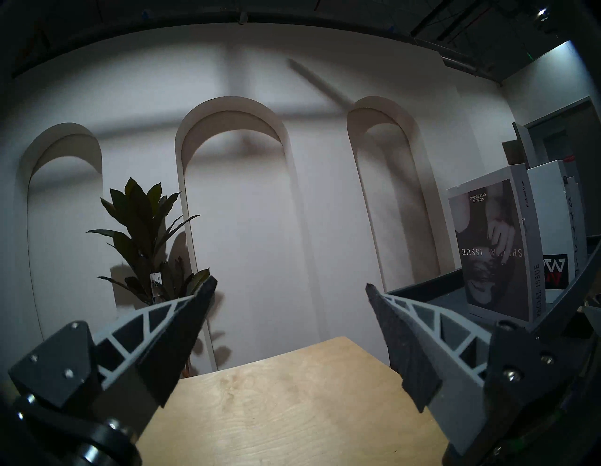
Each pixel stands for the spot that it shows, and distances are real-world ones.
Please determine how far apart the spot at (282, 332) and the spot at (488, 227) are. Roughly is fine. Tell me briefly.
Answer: About 1.6 metres apart.
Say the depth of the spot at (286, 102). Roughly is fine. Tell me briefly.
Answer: Somewhere near 1.7 metres.
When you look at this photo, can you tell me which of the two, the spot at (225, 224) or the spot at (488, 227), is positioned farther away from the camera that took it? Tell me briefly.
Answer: The spot at (225, 224) sits farther back.
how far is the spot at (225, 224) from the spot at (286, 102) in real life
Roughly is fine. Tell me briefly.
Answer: Roughly 1.0 metres in a straight line.
